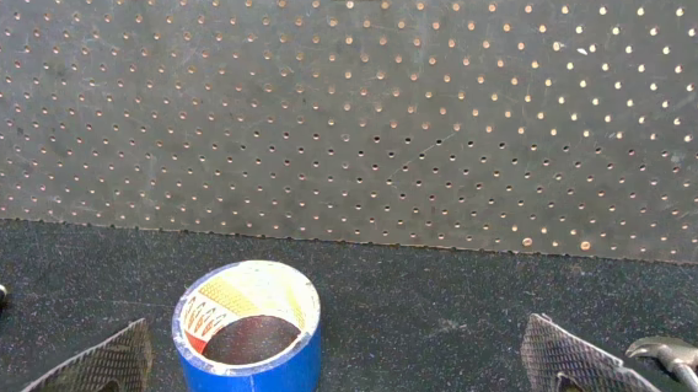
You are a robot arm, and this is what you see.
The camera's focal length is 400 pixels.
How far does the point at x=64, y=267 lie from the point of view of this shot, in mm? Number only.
345

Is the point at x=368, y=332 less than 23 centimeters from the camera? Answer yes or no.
no

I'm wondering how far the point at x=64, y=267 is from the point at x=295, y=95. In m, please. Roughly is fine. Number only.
0.25

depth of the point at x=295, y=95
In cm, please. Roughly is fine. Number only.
33

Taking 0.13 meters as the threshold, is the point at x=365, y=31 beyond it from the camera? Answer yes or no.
yes

